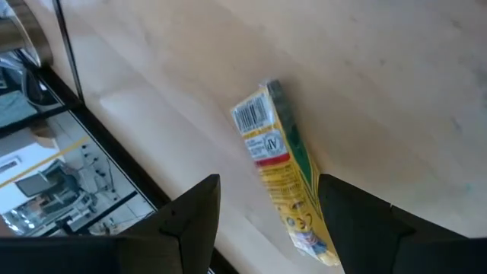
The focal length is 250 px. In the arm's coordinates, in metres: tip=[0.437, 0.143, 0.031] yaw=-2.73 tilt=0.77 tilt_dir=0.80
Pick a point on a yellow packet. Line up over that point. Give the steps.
Yellow packet: pixel (262, 114)
Spot straight below the gripper: (290, 163)
Error right in the image ≈ -0.017 m
Error up in the image ≈ 0.021 m
Image right, in the arm's axes = (cos(yaw), sin(yaw)) = (cos(-2.73), sin(-2.73)) = (-0.916, -0.400)
Image up, in the arm's axes = (-sin(yaw), cos(yaw)) = (0.400, -0.916)
Move = error right · image right + error up · image up = -0.017 · (-0.916, -0.400) + 0.021 · (0.400, -0.916) = (0.024, -0.012) m
Goal = tip + move = (0.437, 0.143) + (0.024, -0.012) = (0.461, 0.131) m
Length of the move = √(0.024² + (-0.012)²) = 0.027 m
Already lined up (within 0.02 m)? 0.027 ≥ 0.02, so no
